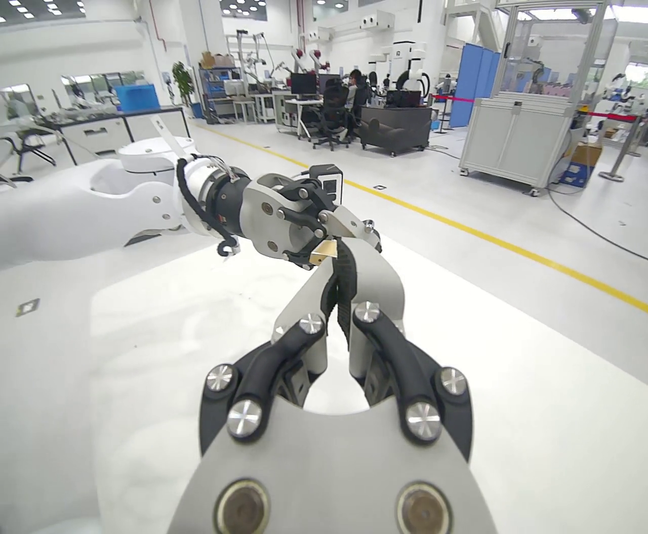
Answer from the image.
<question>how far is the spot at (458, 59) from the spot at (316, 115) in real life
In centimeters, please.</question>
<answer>~464.9 cm</answer>
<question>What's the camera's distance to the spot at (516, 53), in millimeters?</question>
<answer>~2288 mm</answer>
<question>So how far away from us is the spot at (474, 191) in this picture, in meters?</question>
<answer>~2.649 m</answer>
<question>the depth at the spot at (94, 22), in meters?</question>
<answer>~4.275 m</answer>
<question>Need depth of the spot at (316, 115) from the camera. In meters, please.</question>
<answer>~4.414 m</answer>
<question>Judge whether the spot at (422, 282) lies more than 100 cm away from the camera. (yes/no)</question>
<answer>No</answer>
